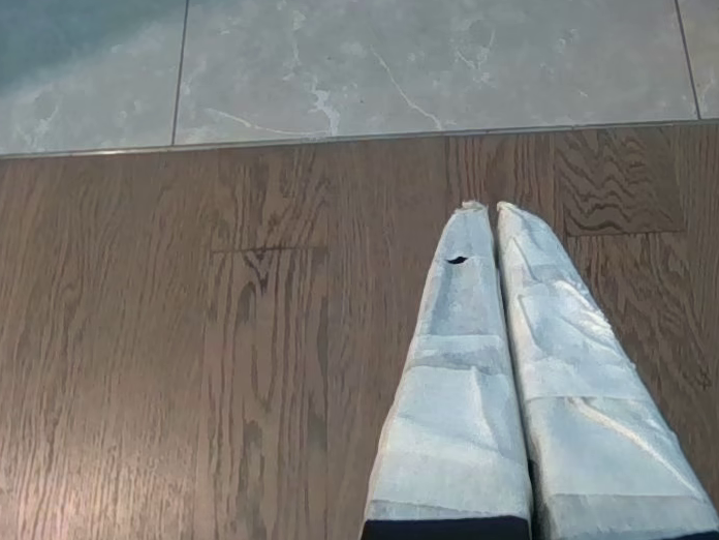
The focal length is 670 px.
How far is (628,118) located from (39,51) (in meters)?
0.73

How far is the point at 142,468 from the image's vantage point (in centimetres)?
70.4

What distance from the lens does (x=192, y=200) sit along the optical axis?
2.594 ft

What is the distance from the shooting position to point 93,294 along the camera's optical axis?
0.77m

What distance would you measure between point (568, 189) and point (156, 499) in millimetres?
542

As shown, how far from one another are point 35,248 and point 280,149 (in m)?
0.29

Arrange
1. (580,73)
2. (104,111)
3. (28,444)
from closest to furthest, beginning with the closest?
1. (28,444)
2. (580,73)
3. (104,111)

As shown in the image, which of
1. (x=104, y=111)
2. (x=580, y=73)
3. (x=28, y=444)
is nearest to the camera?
(x=28, y=444)

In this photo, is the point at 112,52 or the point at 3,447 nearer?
the point at 3,447

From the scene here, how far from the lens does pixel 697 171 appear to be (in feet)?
2.39

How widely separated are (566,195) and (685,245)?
0.14 meters

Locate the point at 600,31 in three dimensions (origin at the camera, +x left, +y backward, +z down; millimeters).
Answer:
(-298, -802, -296)

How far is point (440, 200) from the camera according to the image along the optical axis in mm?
754

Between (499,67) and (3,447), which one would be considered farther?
(499,67)

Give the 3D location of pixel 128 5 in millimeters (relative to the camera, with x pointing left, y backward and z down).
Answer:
(295, -894, -340)

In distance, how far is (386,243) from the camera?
29.41 inches

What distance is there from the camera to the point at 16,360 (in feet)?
2.48

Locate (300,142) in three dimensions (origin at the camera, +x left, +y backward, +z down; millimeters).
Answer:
(69, -800, -150)

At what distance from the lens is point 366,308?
727mm

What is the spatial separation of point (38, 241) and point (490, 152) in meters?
0.52

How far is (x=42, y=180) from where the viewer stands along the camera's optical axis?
0.82 m

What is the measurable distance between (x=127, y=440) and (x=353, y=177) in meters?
0.37

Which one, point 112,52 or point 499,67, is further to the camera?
point 112,52
